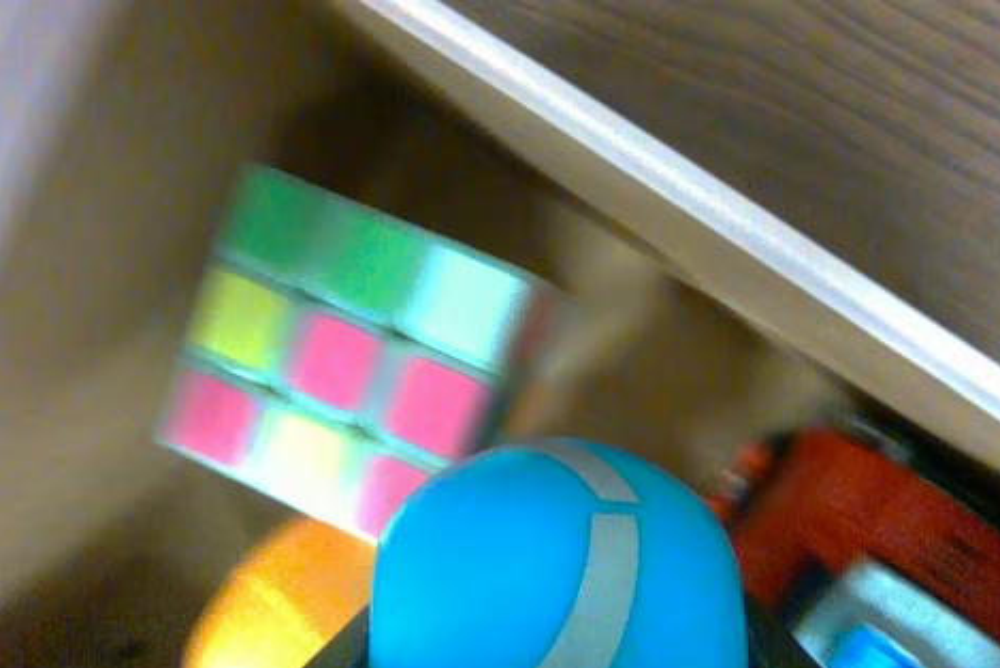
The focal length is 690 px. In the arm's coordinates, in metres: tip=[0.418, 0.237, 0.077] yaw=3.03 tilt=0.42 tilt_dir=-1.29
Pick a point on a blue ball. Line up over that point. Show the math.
Blue ball: at (559, 632)
Going straight down, the gripper lands at: (536, 636)
Error right in the picture ~ 0.006 m
Error up in the picture ~ 0.011 m
Picture right, in the arm's axes = (cos(yaw), sin(yaw)) = (cos(3.03), sin(3.03)) = (-0.994, 0.111)
Picture up, in the arm's axes = (-sin(yaw), cos(yaw)) = (-0.111, -0.994)
Move = error right * picture right + error up * picture up = 0.006 * (-0.994, 0.111) + 0.011 * (-0.111, -0.994) = (-0.007, -0.010) m
Goal = tip + move = (0.418, 0.237) + (-0.007, -0.010) = (0.411, 0.227) m
Distance to move = sqrt((-0.007)**2 + (-0.010)**2) = 0.012 m
Lined up before moving (within 0.02 m)? 0.012 < 0.02, so yes
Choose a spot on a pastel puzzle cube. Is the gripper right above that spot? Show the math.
Pastel puzzle cube: at (365, 331)
Going straight down, the gripper lands at: (536, 636)
Error right in the picture ~ -0.037 m
Error up in the picture ~ 0.042 m
Picture right, in the arm's axes = (cos(yaw), sin(yaw)) = (cos(3.03), sin(3.03)) = (-0.994, 0.111)
Picture up, in the arm's axes = (-sin(yaw), cos(yaw)) = (-0.111, -0.994)
Move = error right * picture right + error up * picture up = -0.037 * (-0.994, 0.111) + 0.042 * (-0.111, -0.994) = (0.032, -0.046) m
Goal = tip + move = (0.418, 0.237) + (0.032, -0.046) = (0.450, 0.191) m
Distance to move = sqrt(0.032**2 + (-0.046)**2) = 0.056 m
Lined up (within 0.02 m)? 0.056 >= 0.02, so no
